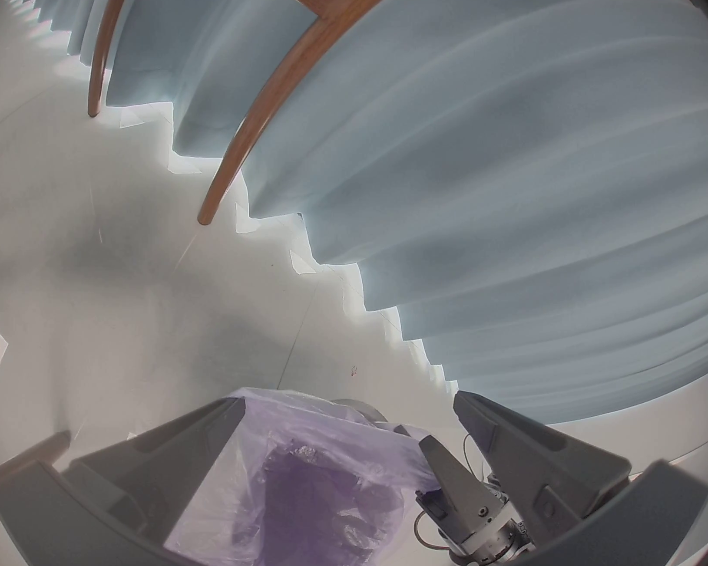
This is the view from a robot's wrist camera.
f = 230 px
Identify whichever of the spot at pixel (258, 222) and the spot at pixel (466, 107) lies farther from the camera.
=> spot at pixel (258, 222)
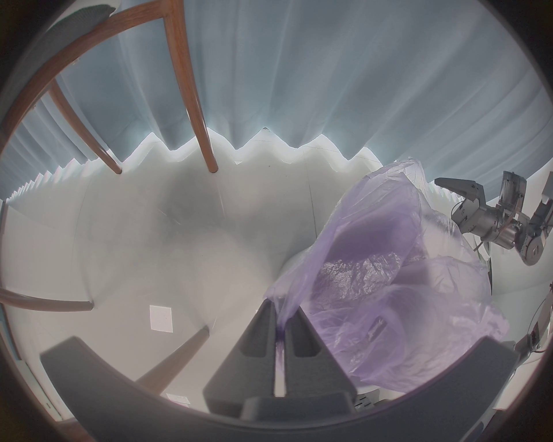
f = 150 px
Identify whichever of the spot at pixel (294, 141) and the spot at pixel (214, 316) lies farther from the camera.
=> spot at pixel (294, 141)
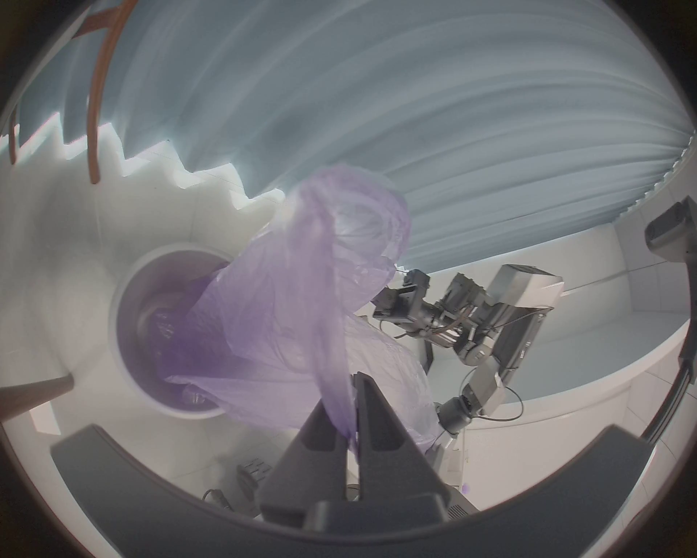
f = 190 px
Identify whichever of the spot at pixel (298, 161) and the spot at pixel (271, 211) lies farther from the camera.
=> spot at pixel (271, 211)
